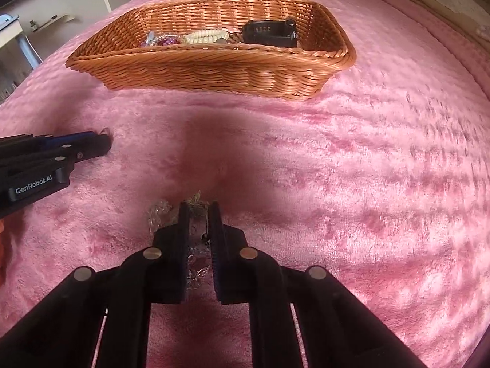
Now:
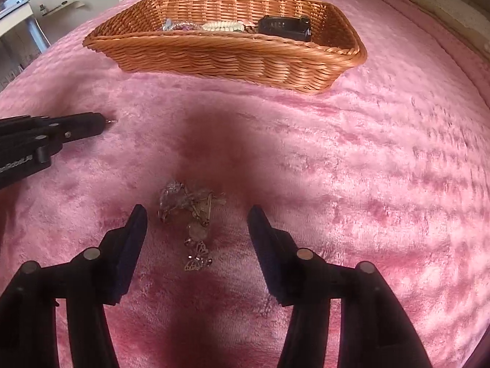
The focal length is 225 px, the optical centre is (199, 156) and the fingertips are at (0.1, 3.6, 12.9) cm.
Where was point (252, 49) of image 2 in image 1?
[234, 60]
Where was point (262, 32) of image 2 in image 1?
[245, 40]
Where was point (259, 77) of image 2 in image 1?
[244, 87]
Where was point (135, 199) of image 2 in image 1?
[123, 223]
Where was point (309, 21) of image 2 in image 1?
[294, 23]
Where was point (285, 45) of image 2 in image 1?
[268, 54]
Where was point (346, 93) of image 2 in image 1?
[337, 96]
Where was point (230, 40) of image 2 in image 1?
[210, 52]
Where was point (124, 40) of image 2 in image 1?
[104, 60]
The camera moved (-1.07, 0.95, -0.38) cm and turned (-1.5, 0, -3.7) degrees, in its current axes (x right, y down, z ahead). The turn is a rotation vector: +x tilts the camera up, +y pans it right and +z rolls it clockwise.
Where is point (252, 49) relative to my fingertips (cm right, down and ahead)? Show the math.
Same point in image 1: (234, 60)
Lens distortion: too large to triangulate
Depth by eye ≈ 15.2 cm
Right of the camera ≈ 4.0 cm
Down from the camera ≈ -8.0 cm
Offset = (right, down, depth) - fingertips = (4.0, -8.0, 15.2) - (0.1, 3.6, 12.9) = (3.9, -11.6, 2.3) cm
Would the fingertips close on that exact spot? no
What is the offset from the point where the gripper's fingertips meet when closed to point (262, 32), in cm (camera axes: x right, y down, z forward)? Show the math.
Same point in image 1: (245, 40)
Lens distortion: too large to triangulate
Depth by eye ≈ 22.3 cm
Right of the camera ≈ 7.2 cm
Down from the camera ≈ -14.3 cm
Offset = (right, down, depth) - fingertips = (7.2, -14.3, 22.3) - (0.1, 3.6, 12.9) = (7.1, -17.9, 9.4) cm
Would the fingertips close on that exact spot? no
